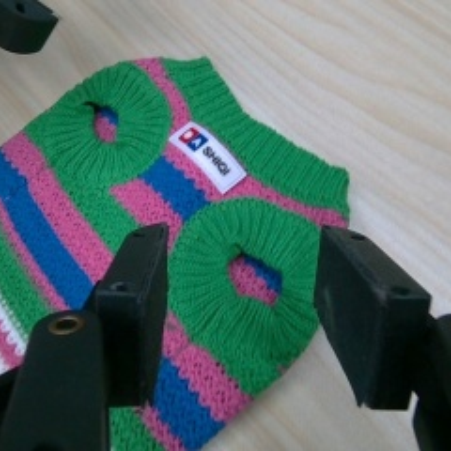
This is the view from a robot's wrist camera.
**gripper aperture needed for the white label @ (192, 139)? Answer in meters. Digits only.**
0.015

